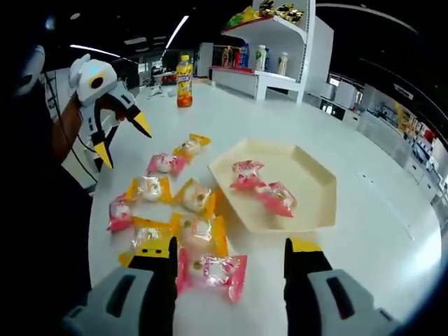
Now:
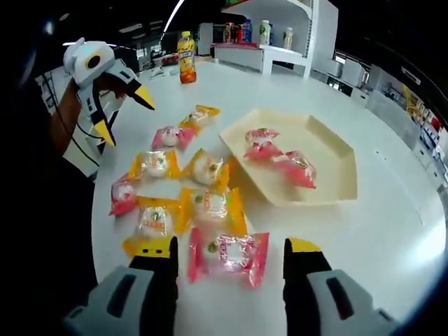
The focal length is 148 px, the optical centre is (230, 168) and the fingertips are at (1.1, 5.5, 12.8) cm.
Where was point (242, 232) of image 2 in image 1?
[224, 254]
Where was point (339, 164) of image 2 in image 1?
[320, 192]
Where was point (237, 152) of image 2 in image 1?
[223, 183]
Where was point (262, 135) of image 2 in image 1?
[247, 167]
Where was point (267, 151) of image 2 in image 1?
[251, 183]
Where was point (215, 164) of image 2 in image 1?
[203, 194]
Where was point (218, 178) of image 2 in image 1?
[205, 206]
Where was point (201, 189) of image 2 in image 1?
[190, 215]
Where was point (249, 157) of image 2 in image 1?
[234, 187]
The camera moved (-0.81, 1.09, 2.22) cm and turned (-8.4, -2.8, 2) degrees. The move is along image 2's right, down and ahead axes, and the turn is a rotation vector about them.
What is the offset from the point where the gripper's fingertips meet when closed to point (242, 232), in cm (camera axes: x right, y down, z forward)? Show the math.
Same point in image 1: (224, 254)
Lens distortion: too large to triangulate
Depth by eye: about 12.0 cm
Right of the camera: about 1.0 cm
Down from the camera: about 5.6 cm
From the fingertips = (right, down, depth) - fingertips = (1.0, 5.6, 12.0) - (1.1, 5.5, 12.8) = (-0.1, 0.1, -0.8) cm
Between the fingers? yes
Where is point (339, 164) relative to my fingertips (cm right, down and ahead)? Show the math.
Same point in image 1: (320, 192)
Lens distortion: too large to triangulate
Depth by eye: about 19.2 cm
Right of the camera: about 17.5 cm
Down from the camera: about -0.6 cm
From the fingertips = (right, down, depth) - fingertips = (17.5, -0.6, 19.2) - (1.1, 5.5, 12.8) = (16.4, -6.1, 6.4) cm
Between the fingers? no
